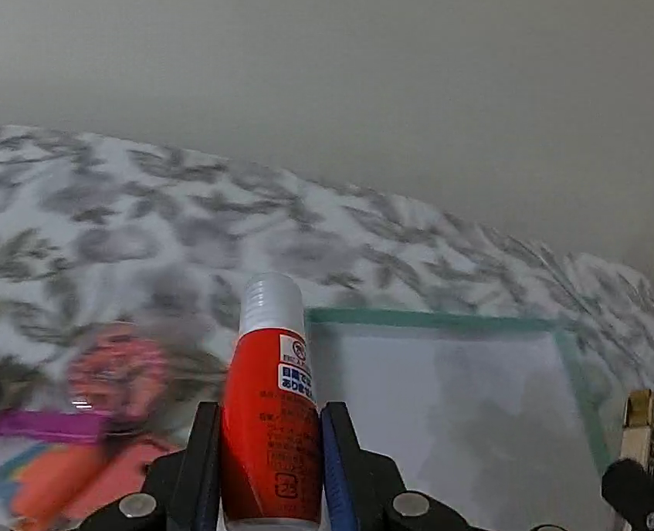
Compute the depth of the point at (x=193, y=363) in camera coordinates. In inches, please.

11.8 inches

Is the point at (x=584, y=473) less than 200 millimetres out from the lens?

No

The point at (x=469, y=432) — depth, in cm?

31.5 centimetres

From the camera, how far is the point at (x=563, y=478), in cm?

30.7 centimetres

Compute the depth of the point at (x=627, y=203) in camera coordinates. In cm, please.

49.2 centimetres

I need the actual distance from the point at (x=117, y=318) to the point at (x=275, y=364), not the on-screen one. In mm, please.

233 millimetres

